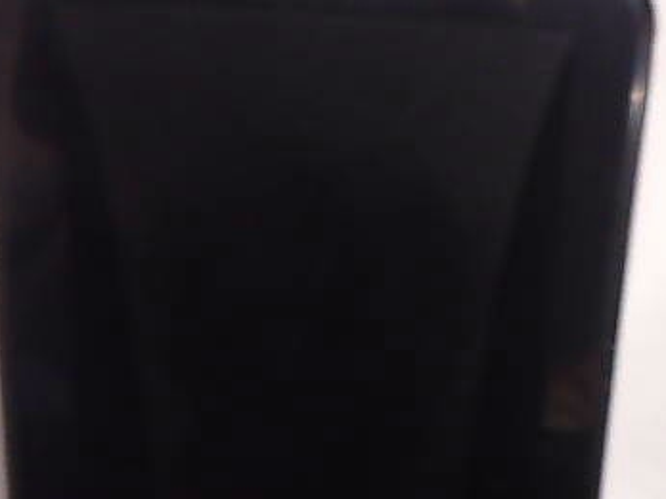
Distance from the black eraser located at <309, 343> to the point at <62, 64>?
28 millimeters.
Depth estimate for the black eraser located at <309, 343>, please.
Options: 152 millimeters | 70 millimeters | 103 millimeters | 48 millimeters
70 millimeters
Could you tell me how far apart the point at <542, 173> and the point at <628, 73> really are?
10 millimeters.
